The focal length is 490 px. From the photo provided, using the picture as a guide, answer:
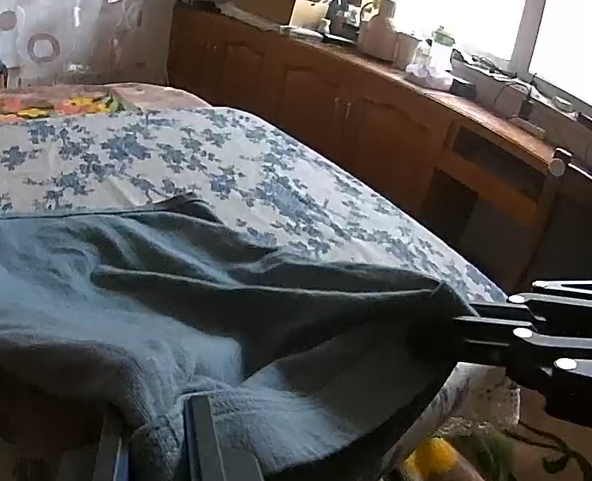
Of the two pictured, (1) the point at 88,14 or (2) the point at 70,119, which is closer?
(2) the point at 70,119

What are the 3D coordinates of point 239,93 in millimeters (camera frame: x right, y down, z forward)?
(-207, -599, 1957)

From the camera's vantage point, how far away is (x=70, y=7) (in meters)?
1.768

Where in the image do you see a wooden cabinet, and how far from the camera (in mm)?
[371, 106], 1599 mm

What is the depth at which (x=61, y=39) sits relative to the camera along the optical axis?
1.809 metres

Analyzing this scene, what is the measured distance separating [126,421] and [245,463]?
30 millimetres

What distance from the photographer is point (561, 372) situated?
150 millimetres

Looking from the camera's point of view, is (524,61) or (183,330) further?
(524,61)

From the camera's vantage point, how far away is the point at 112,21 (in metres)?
1.919

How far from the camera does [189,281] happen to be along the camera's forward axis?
22.2 cm

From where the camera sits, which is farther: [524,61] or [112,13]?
[112,13]

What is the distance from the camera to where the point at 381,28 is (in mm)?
1760

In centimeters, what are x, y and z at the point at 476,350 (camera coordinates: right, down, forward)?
(7.5, 4.1, 18.7)

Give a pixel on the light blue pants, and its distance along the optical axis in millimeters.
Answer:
(141, 298), 216 millimeters

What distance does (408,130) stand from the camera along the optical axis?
152.0cm

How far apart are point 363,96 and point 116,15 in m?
1.146

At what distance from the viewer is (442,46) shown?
166.3cm

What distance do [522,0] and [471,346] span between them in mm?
1859

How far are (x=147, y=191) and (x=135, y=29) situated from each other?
193.3cm
